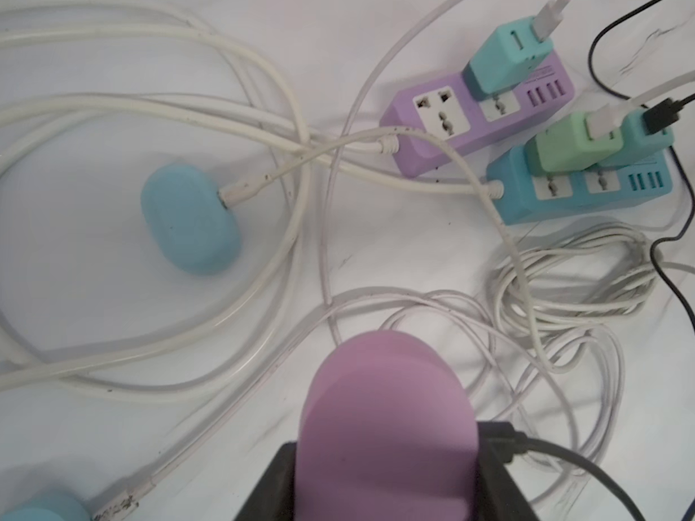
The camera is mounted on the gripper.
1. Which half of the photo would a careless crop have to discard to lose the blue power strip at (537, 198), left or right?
Right
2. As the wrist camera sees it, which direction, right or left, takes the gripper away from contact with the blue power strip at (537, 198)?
Left
